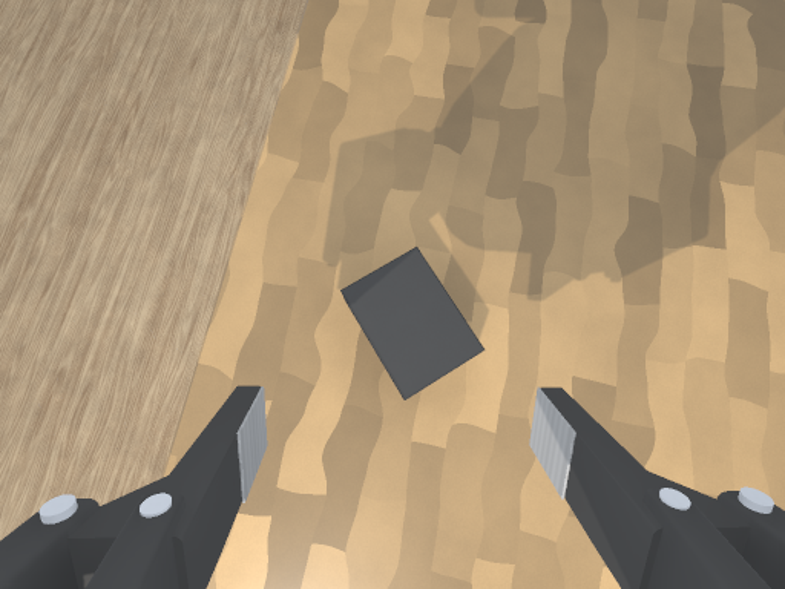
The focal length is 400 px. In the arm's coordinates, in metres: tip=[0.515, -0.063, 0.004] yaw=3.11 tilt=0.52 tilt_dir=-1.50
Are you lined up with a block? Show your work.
Block: at (411, 322)
Going straight down, the gripper lands at: (397, 409)
Gap right in the image ≈ 0.005 m
Gap up in the image ≈ 0.035 m
Image right, in the arm's axes = (cos(yaw), sin(yaw)) = (cos(3.11), sin(3.11)) = (-1.000, 0.032)
Image up, in the arm's axes = (-sin(yaw), cos(yaw)) = (-0.032, -1.000)
Move = gap right * image right + gap up * image up = 0.005 * (-1.000, 0.032) + 0.035 * (-0.032, -1.000) = (-0.006, -0.035) m
New position = tip + move = (0.515, -0.063) + (-0.006, -0.035) = (0.509, -0.098) m
Distance to move = sqrt((-0.006)^2 + (-0.035)^2) = 0.036 m
Lined up (within 0.02 m)? 0.036 >= 0.02, so no
